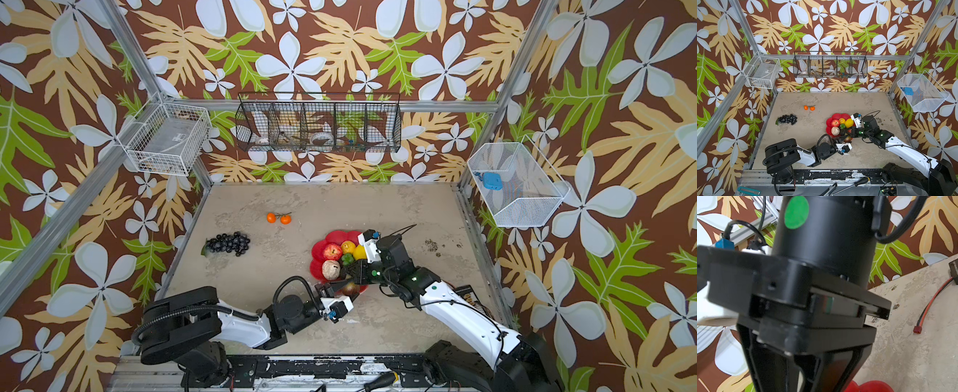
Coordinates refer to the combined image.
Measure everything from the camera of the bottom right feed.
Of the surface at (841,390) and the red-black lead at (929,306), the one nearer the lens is the surface at (841,390).
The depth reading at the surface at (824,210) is 92 mm.
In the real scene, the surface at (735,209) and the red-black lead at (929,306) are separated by 693 mm, point to point.
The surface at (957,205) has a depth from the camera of 455 mm.
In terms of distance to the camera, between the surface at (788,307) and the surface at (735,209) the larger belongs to the surface at (735,209).
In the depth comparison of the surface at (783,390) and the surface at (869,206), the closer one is the surface at (869,206).
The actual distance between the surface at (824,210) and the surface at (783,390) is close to 99 mm.
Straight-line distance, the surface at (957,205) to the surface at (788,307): 552 mm.
